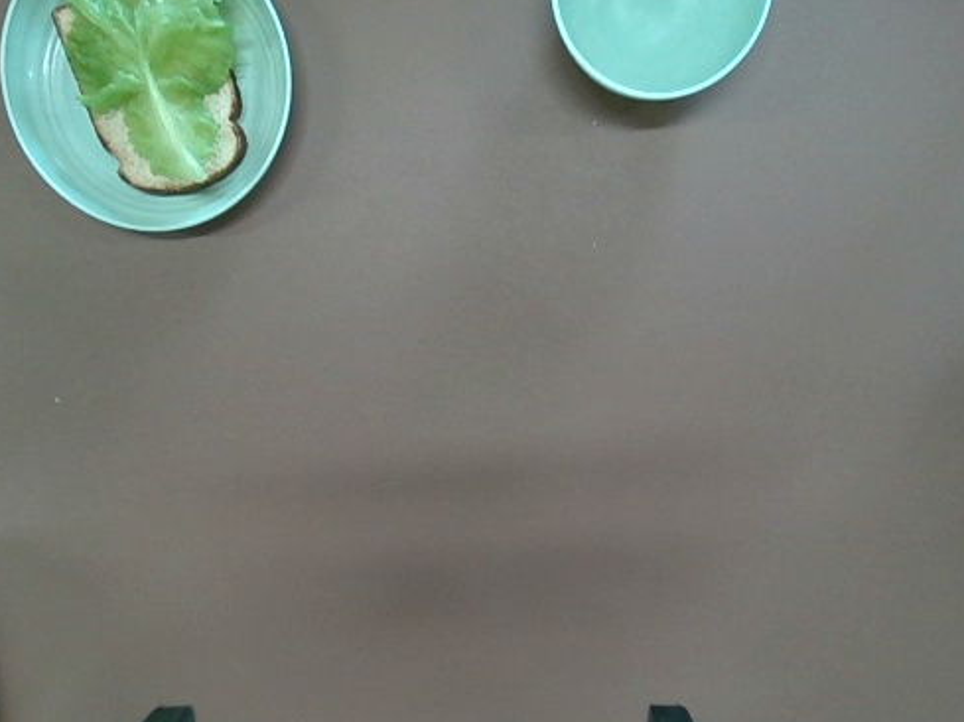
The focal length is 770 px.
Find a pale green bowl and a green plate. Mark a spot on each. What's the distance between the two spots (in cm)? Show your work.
Pale green bowl: pixel (655, 26), depth: about 50.3 cm
Green plate: pixel (52, 121), depth: about 53.0 cm
Difference in the image plane: about 41.9 cm
Depth difference = 53.0 - 50.3 = 2.7 cm
Total distance = sqrt(difference in the image plane^2 + depth difference^2) = sqrt(41.9^2 + 2.7^2) = 42.0 cm
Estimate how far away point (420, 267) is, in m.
0.547
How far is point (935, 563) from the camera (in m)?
0.570
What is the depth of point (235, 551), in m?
0.593
